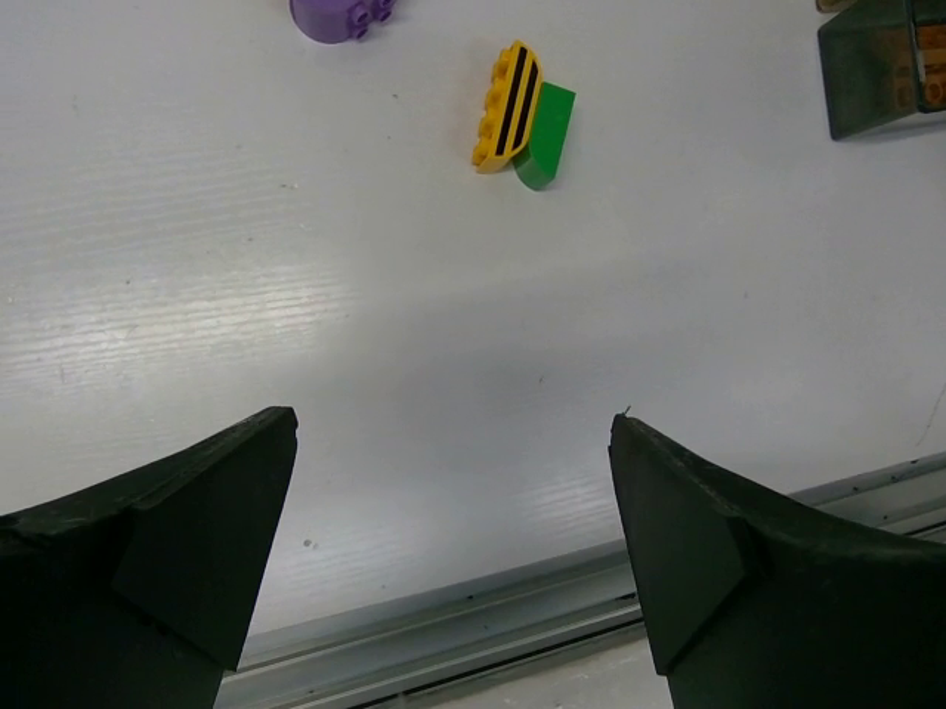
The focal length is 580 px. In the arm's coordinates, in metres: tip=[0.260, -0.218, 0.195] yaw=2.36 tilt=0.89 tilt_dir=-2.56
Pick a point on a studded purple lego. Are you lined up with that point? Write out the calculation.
Studded purple lego: at (327, 21)
Spot straight below the gripper: (386, 384)
Error right in the image ≈ -0.032 m
Error up in the image ≈ 0.183 m
Image right, in the arm's axes = (cos(yaw), sin(yaw)) = (cos(2.36), sin(2.36)) = (-0.710, 0.704)
Image up, in the arm's axes = (-sin(yaw), cos(yaw)) = (-0.704, -0.710)
Move = error right × image right + error up × image up = -0.032 × (-0.710, 0.704) + 0.183 × (-0.704, -0.710) = (-0.106, -0.152) m
Goal = tip + move = (0.260, -0.218) + (-0.106, -0.152) = (0.154, -0.370) m
Distance to move = √((-0.106)² + (-0.152)²) = 0.185 m
Lined up (within 0.02 m)? 0.185 ≥ 0.02, so no
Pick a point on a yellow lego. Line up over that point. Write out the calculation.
Yellow lego: at (504, 126)
Spot straight below the gripper: (386, 384)
Error right in the image ≈ 0.057 m
Error up in the image ≈ 0.136 m
Image right, in the arm's axes = (cos(yaw), sin(yaw)) = (cos(2.36), sin(2.36)) = (-0.710, 0.704)
Image up, in the arm's axes = (-sin(yaw), cos(yaw)) = (-0.704, -0.710)
Move = error right × image right + error up × image up = 0.057 × (-0.710, 0.704) + 0.136 × (-0.704, -0.710) = (-0.136, -0.056) m
Goal = tip + move = (0.260, -0.218) + (-0.136, -0.056) = (0.124, -0.274) m
Distance to move = √((-0.136)² + (-0.056)²) = 0.147 m
Already lined up (within 0.02 m)? 0.147 ≥ 0.02, so no
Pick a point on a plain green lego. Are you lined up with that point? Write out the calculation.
Plain green lego: at (537, 163)
Spot straight below the gripper: (386, 384)
Error right in the image ≈ 0.075 m
Error up in the image ≈ 0.118 m
Image right, in the arm's axes = (cos(yaw), sin(yaw)) = (cos(2.36), sin(2.36)) = (-0.710, 0.704)
Image up, in the arm's axes = (-sin(yaw), cos(yaw)) = (-0.704, -0.710)
Move = error right × image right + error up × image up = 0.075 × (-0.710, 0.704) + 0.118 × (-0.704, -0.710) = (-0.136, -0.031) m
Goal = tip + move = (0.260, -0.218) + (-0.136, -0.031) = (0.124, -0.249) m
Distance to move = √((-0.136)² + (-0.031)²) = 0.139 m
Lined up (within 0.02 m)? 0.139 ≥ 0.02, so no
